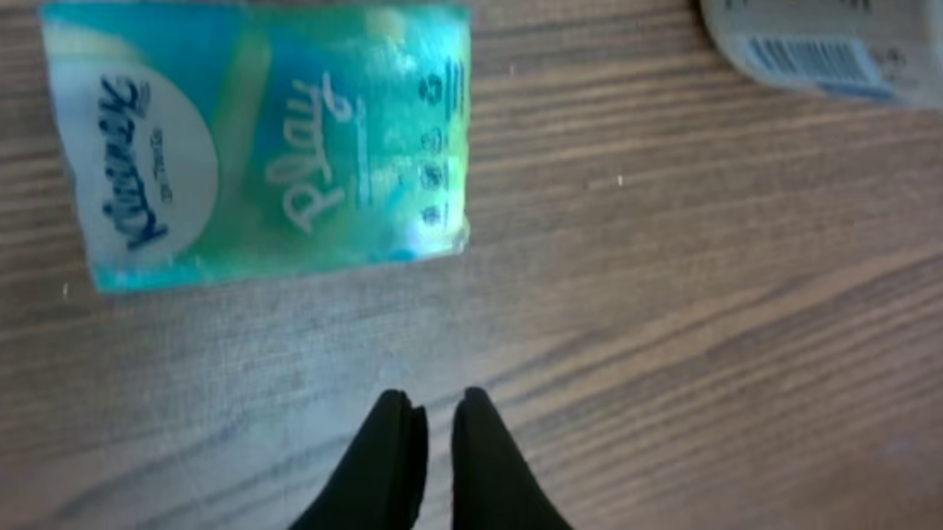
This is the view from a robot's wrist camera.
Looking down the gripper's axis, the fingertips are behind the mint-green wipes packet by 2.7 cm.
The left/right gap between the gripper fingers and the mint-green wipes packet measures 2.7 cm to the left.
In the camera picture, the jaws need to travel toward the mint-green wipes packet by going up.
